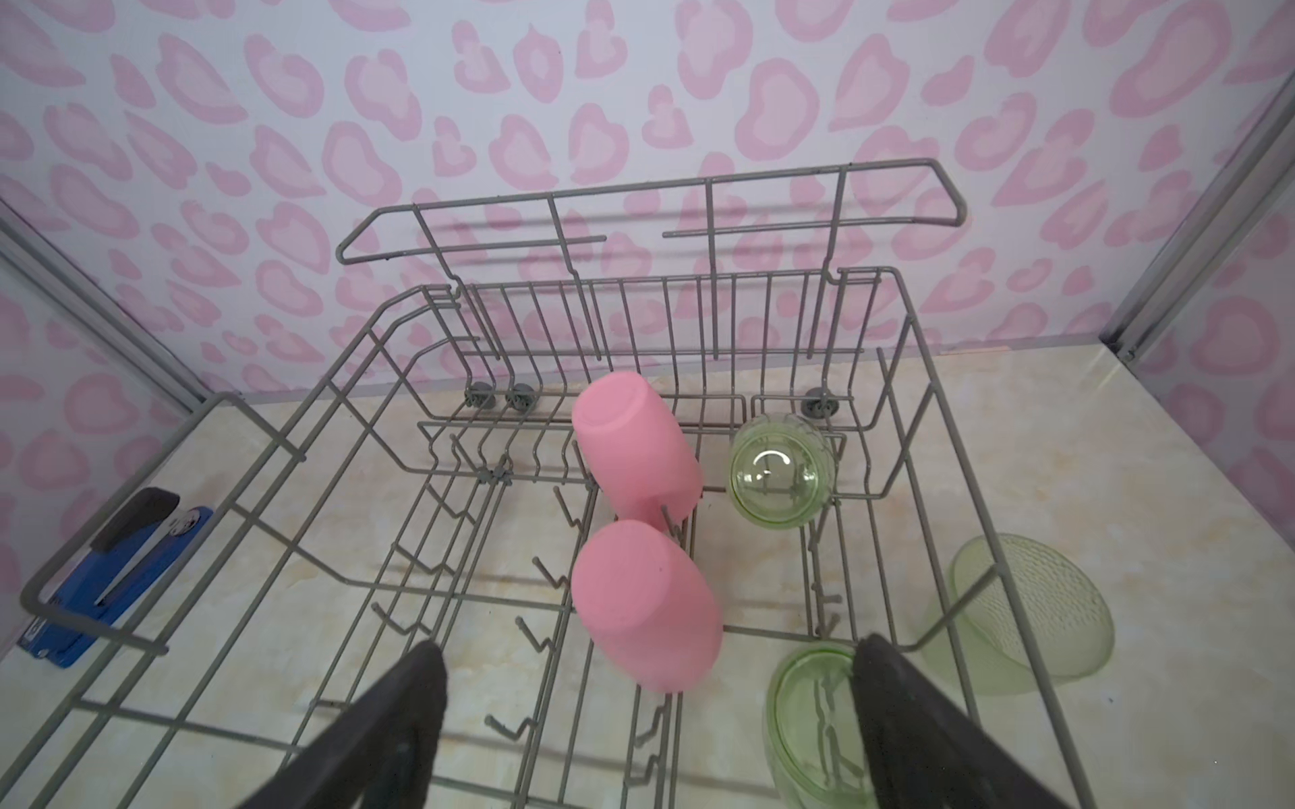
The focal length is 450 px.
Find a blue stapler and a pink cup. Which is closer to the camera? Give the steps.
Blue stapler: at (114, 546), depth ≈ 43.0 cm
Pink cup: at (641, 594), depth ≈ 23.6 cm
Compare the depths: 23.6 < 43.0
Closer: pink cup
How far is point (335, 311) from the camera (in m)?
0.553
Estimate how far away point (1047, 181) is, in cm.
41.6
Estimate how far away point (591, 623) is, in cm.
23.8
